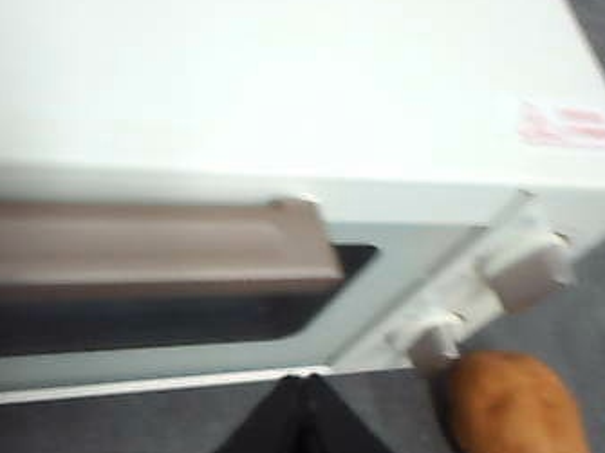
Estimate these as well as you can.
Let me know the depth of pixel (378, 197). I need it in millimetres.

264 millimetres

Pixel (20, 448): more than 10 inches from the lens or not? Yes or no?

yes

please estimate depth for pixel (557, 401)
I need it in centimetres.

44.0 centimetres

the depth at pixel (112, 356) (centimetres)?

34.2 centimetres

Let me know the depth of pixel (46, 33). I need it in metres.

0.230 metres

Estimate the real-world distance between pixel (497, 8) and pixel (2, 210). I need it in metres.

0.213 metres

